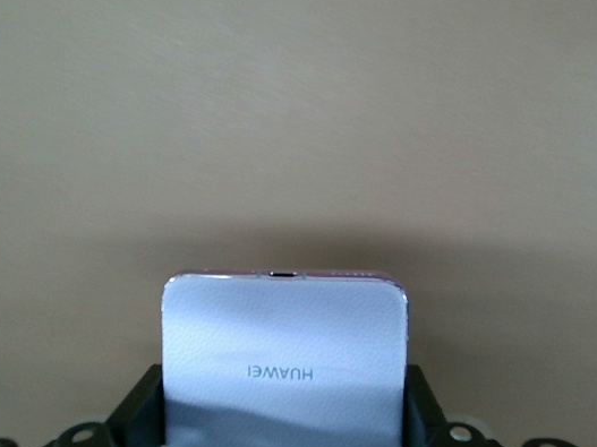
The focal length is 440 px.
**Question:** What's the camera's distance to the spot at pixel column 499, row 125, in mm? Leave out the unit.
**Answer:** 206

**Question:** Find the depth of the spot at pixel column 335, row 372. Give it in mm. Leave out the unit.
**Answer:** 128

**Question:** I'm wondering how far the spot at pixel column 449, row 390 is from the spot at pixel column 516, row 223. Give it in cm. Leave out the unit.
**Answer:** 9.3

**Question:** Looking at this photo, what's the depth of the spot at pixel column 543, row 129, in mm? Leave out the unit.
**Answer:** 206

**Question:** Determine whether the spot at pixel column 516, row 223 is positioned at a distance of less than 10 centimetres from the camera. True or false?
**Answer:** False

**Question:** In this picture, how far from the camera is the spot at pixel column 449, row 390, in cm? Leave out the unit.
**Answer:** 22.7

